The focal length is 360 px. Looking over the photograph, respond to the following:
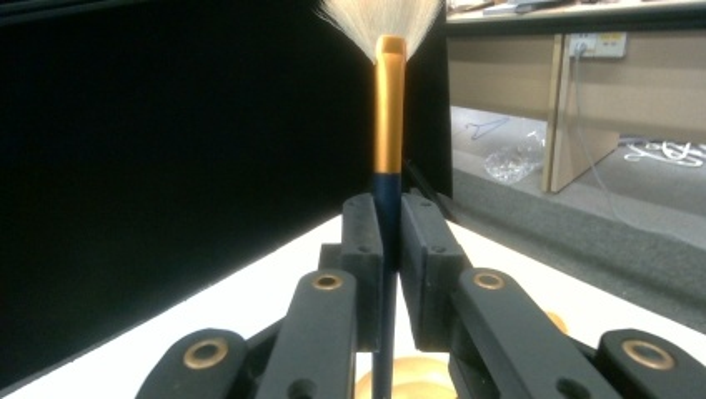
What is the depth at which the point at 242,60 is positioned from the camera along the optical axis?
59.4cm

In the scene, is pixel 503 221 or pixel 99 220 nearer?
pixel 99 220

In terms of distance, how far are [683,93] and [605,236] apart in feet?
1.822

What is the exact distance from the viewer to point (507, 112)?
1.650 m

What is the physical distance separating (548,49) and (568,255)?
0.846m

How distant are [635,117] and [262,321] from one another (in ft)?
5.021

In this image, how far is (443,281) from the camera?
2.92 inches

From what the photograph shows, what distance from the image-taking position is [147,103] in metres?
0.520

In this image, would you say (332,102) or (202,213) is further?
(332,102)

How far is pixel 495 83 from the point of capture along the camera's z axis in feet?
5.322

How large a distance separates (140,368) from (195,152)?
327mm

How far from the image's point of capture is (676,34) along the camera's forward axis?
1.128 metres

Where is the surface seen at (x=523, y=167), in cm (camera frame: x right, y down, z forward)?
(87.3, -16.4, 184.0)

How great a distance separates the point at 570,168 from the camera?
5.459 ft

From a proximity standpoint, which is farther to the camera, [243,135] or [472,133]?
[472,133]

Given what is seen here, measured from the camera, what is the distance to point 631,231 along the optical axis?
1398 millimetres

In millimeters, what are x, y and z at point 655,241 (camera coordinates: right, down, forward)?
(1125, 159, 1333)

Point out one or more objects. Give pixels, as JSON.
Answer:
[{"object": "brush", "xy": [388, 125]}]
